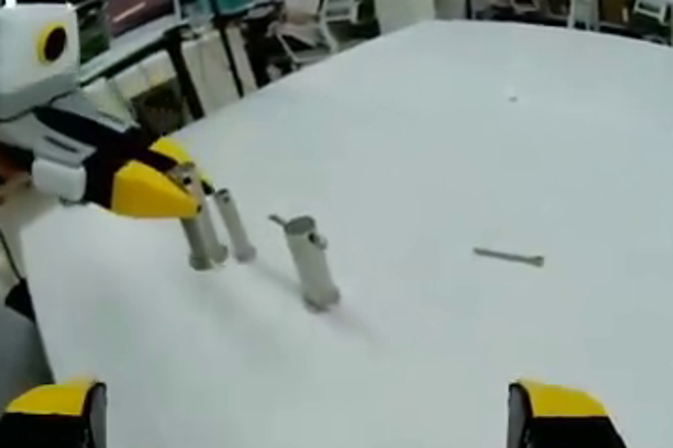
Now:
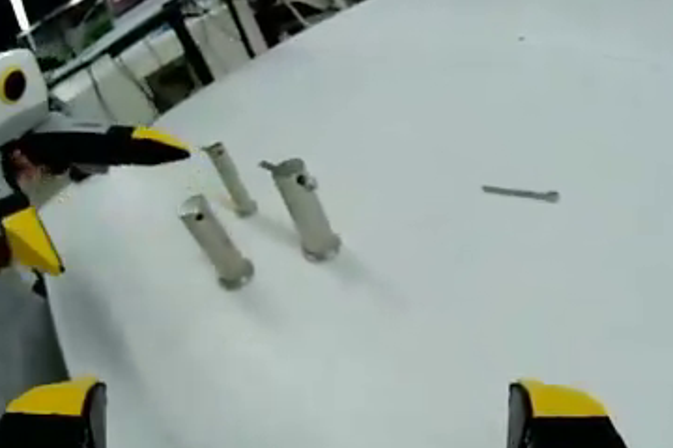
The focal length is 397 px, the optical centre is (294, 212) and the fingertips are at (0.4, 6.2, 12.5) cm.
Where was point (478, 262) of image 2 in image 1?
[468, 319]
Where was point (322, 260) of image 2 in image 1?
[322, 311]
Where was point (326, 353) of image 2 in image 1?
[325, 397]
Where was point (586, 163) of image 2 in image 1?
[570, 228]
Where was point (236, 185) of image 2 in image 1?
[237, 230]
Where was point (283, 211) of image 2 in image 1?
[288, 263]
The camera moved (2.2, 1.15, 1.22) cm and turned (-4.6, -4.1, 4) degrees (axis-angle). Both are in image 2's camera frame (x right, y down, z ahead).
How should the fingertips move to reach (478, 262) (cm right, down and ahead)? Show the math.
Match in image 1: (468, 319)
Lens distortion: too large to triangulate
Depth: about 19.9 cm
Right of the camera: about 10.0 cm
Down from the camera: about 2.7 cm
From the fingertips = (right, down, depth) - fingertips = (10.0, 2.7, 19.9) - (0.4, 6.2, 12.5) = (9.6, -3.5, 7.4) cm
Between the fingers? no
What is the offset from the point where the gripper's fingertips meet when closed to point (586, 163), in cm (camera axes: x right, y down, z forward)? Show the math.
Match in image 1: (570, 228)
Lens distortion: too large to triangulate
Depth: about 21.8 cm
Right of the camera: about 20.1 cm
Down from the camera: about -3.4 cm
From the fingertips = (right, down, depth) - fingertips = (20.1, -3.4, 21.8) - (0.4, 6.2, 12.5) = (19.7, -9.6, 9.3) cm
Between the fingers? no
